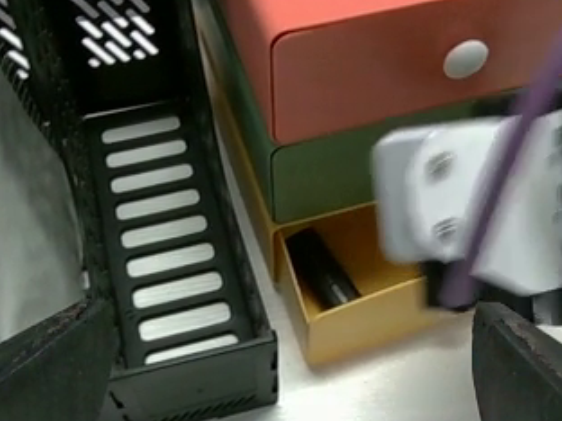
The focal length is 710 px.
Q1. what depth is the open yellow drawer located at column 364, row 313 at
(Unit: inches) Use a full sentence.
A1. From where the picture was taken, the open yellow drawer located at column 364, row 313 is about 15.7 inches away.

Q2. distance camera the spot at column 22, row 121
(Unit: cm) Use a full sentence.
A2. The distance from the camera to the spot at column 22, row 121 is 43.9 centimetres.

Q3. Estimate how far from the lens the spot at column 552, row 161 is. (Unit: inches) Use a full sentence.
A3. Seen from the camera, the spot at column 552, row 161 lies at a depth of 9.5 inches.

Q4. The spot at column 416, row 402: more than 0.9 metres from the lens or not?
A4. No.

